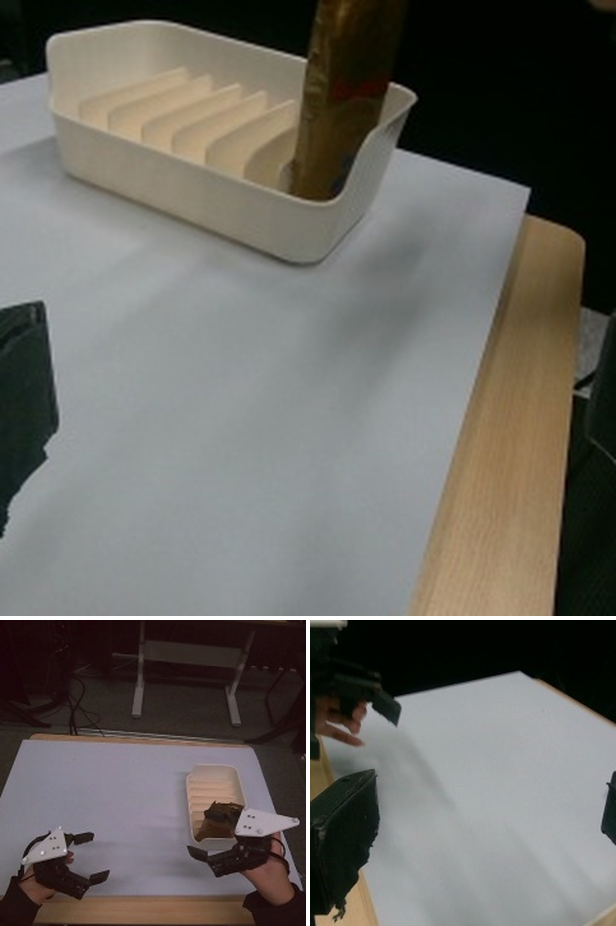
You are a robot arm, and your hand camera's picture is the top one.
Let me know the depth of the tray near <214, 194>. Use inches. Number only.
13.7
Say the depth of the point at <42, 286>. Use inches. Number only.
11.8
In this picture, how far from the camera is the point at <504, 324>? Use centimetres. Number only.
38.6
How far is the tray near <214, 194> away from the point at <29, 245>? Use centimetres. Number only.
11.7
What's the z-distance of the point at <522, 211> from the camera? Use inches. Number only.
19.5
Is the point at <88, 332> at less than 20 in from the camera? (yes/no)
yes
